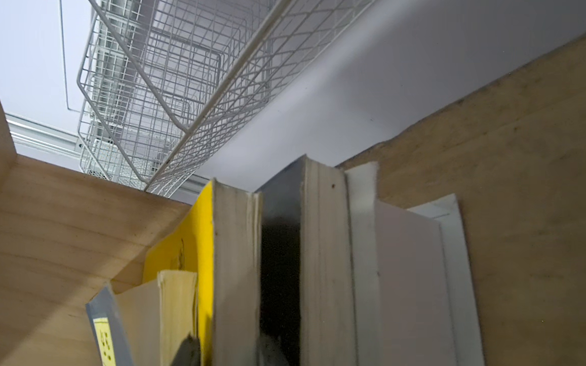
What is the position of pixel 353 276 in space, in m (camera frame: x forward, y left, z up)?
(0.107, -0.016, -0.025)

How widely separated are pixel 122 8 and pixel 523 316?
33.8 centimetres

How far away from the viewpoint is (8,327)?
213 mm

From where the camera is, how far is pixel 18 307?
21.8 centimetres

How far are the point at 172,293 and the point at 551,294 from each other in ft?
0.38

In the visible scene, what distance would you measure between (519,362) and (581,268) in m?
0.03

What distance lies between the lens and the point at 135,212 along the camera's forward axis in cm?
28.3

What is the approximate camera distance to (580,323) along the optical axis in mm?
118

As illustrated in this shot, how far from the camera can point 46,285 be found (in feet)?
0.76

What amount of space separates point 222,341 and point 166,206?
0.800ft

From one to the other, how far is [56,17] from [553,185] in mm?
399

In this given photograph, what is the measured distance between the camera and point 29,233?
23.1 centimetres

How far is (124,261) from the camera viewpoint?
10.57 inches

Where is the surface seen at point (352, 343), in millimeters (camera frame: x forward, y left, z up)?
(102, -15, -41)

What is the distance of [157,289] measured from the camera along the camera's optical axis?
0.308 feet

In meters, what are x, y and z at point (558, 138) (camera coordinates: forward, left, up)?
(0.131, -0.085, 0.014)

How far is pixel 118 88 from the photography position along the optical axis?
40.8 cm
